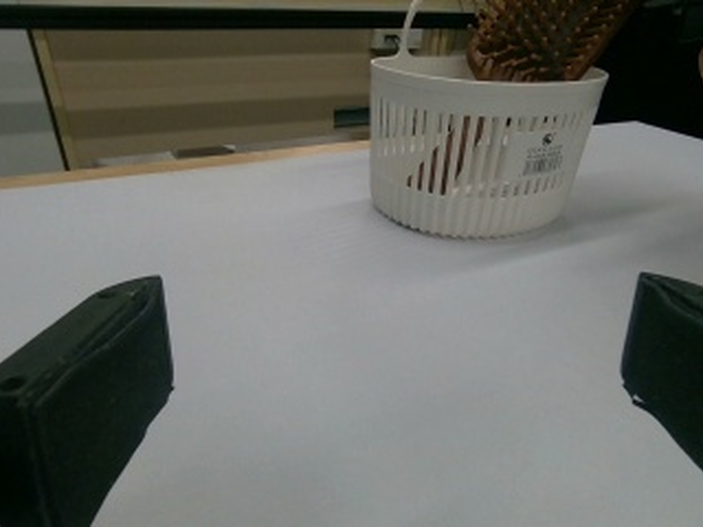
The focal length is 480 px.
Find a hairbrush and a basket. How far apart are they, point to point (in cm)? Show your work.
Hairbrush: pixel (539, 38), depth: about 31.1 cm
Basket: pixel (477, 165), depth: about 29.0 cm
Gap in the image plane: about 10.0 cm
Depth gap = 31.1 - 29.0 = 2.1 cm
Straight-line distance = sqrt(gap in the image plane^2 + depth gap^2) = sqrt(10.0^2 + 2.1^2) = 10.2 cm
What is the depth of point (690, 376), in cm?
7.3
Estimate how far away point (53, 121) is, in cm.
121.4
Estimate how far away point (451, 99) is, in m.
0.27
